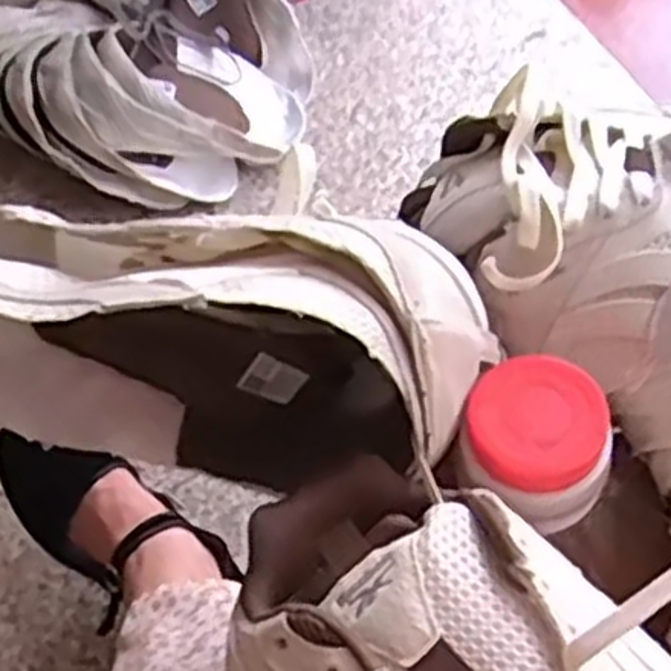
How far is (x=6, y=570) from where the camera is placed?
83.0cm

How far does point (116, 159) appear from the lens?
3.253 ft

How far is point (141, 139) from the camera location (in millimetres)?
994

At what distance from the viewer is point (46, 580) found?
2.691ft

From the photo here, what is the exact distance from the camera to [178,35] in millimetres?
1062

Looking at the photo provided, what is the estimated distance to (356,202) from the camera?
103.7 centimetres

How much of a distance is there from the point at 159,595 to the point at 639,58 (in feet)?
2.763

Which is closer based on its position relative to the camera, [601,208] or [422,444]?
[422,444]

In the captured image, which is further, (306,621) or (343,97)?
(343,97)

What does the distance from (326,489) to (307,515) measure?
0.013 metres

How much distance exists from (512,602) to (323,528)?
3.48 inches

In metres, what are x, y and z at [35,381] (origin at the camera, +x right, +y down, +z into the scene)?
(-0.132, 0.020, 0.448)

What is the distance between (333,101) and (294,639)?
2.885ft

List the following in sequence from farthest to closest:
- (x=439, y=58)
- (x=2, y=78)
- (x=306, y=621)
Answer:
1. (x=439, y=58)
2. (x=2, y=78)
3. (x=306, y=621)

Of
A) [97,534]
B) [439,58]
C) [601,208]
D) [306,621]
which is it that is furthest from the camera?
[439,58]

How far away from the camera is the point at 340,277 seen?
38.0 cm

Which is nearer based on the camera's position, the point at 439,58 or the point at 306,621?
the point at 306,621

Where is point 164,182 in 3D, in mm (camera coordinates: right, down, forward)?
(-171, -153, 1008)

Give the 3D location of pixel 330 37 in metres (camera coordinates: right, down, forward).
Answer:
(-0.005, -0.360, 1.203)

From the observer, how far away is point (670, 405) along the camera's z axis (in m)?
0.416

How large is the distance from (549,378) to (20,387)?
230 mm

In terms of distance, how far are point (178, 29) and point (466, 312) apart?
0.758 meters

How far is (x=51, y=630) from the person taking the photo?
798mm
